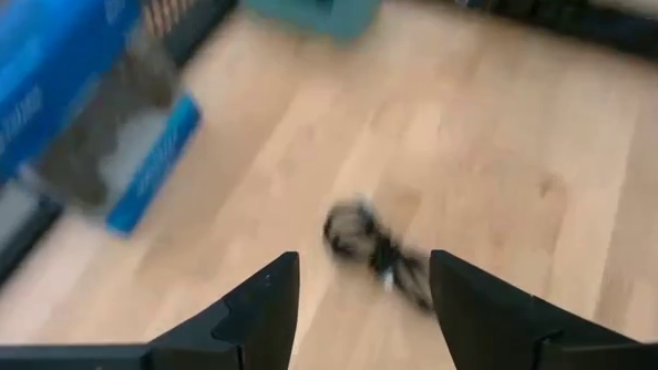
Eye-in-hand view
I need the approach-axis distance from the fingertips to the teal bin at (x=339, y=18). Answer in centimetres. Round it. ~39 cm
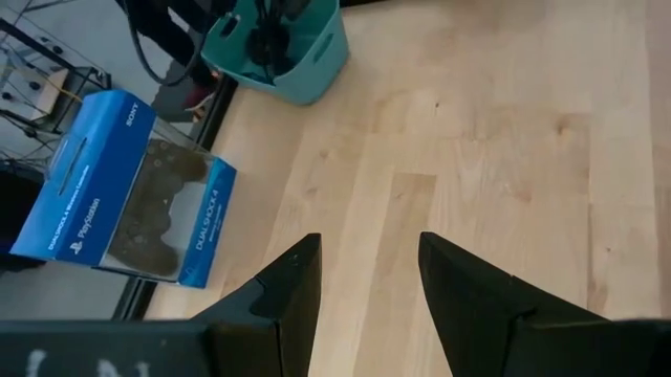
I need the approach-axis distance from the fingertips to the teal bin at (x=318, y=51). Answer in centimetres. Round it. ~36 cm
